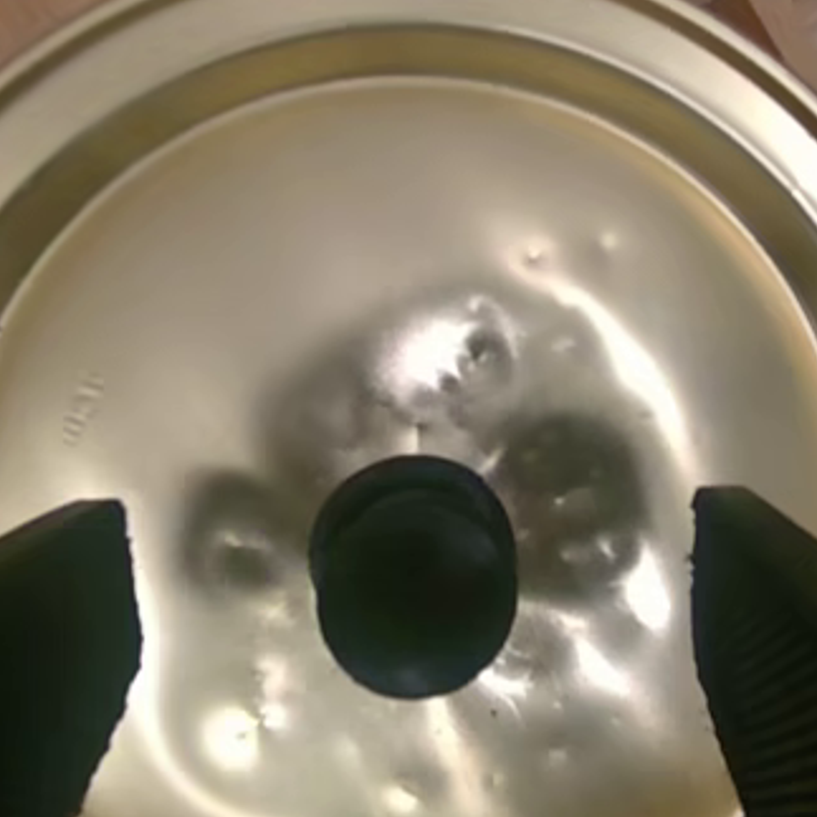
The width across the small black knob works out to 0.024 m.
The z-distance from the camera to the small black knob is 0.113 m.
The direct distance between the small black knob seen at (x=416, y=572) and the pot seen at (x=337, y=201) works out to 0.056 m.
